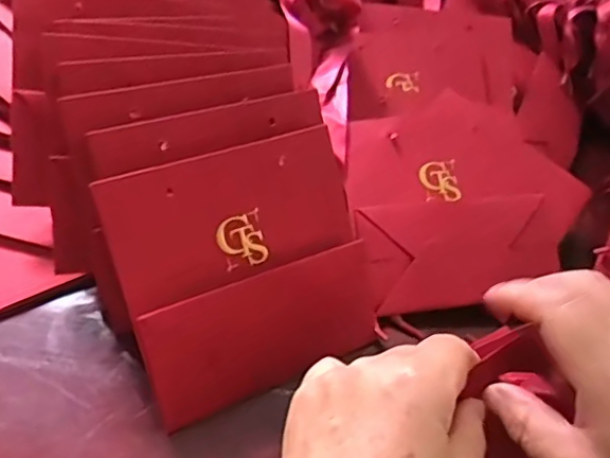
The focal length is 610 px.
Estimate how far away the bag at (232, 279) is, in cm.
35.2
